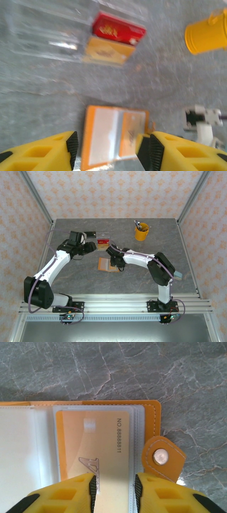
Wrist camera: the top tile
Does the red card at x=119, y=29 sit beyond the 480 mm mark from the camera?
no
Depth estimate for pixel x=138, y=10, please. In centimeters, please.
32 cm.
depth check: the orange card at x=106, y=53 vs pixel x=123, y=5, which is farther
Pixel x=123, y=5 is the farther one.
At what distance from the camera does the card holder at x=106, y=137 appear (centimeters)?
Its depth is about 26 cm.
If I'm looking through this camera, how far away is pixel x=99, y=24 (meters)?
I'd estimate 0.20 m.
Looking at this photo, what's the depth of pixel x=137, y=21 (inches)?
It's 13 in away.
